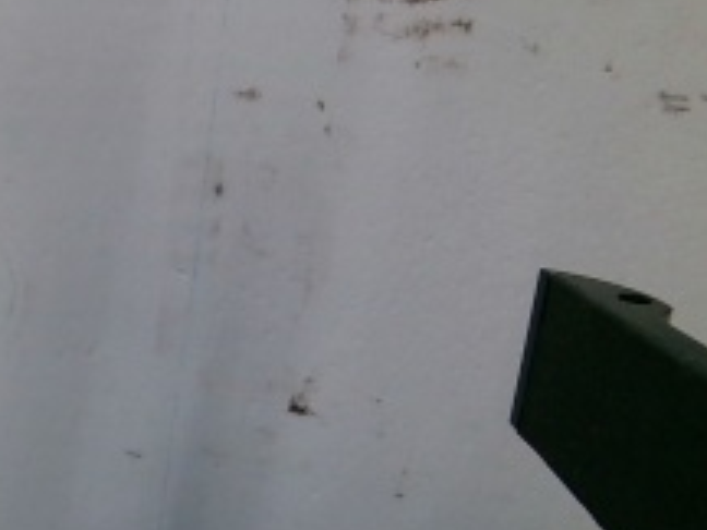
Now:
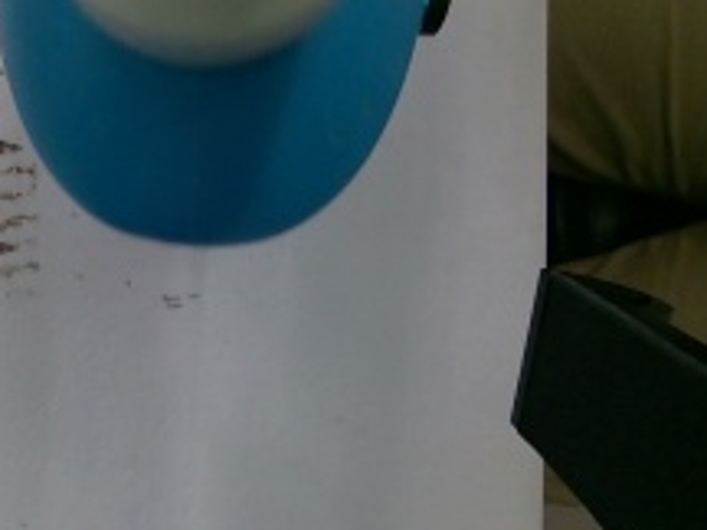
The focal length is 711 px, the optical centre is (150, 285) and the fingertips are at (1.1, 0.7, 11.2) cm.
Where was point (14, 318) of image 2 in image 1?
[420, 99]
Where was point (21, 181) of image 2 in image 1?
out of view
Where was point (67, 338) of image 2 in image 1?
[496, 138]
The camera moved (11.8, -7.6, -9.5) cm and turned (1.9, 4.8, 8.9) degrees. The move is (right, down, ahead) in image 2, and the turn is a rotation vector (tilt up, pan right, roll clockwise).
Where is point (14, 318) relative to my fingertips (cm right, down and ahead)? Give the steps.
Match in image 1: (420, 99)
Lens distortion: small
Corrected for the turn = (420, 99) rotated by (-1.9, -4.8, -8.9) degrees = (323, 95)
Shift in x = 323 - 14 = 309 px
Pixels from centre = 323 - 150 = 173 px
Depth = (focal length * move right - pixels from centre * move ahead) / shift = (711 * 11.8 - 173 * (-9.5)) / 309 = (8389.8 - (-1643.5)) / 309 = 10033.3 / 309 = 32.5 cm
Right of the camera = (x - centre x) * depth / focal length = (14 - 150) * 32.5 / 711 = -6.2 cm
Down from the camera = (y - centre y) * depth / focal length = (318 - 285) * 32.5 / 711 = 1.5 cm
From the fingertips = (right, down, depth) - fingertips = (-6.2, 1.5, 32.5) - (1.1, 0.7, 11.2) = (-7.3, 0.8, 21.3) cm
Would the fingertips close on that exact spot? no
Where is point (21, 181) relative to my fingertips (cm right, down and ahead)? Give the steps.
Match in image 1: out of view, so can't triangulate
Depth ~ 32.0 cm
Right of the camera = (x - centre x) * depth / focal length = (21 - 150) * 32.0 / 711 = -5.8 cm
Down from the camera = (y - centre y) * depth / focal length = (181 - 285) * 32.0 / 711 = -4.7 cm
From the fingertips = (right, down, depth) - fingertips = (-5.8, -4.7, 32.0) - (1.1, 0.7, 11.2) = (-6.9, -5.4, 20.8) cm
Would the fingertips close on that exact spot? no
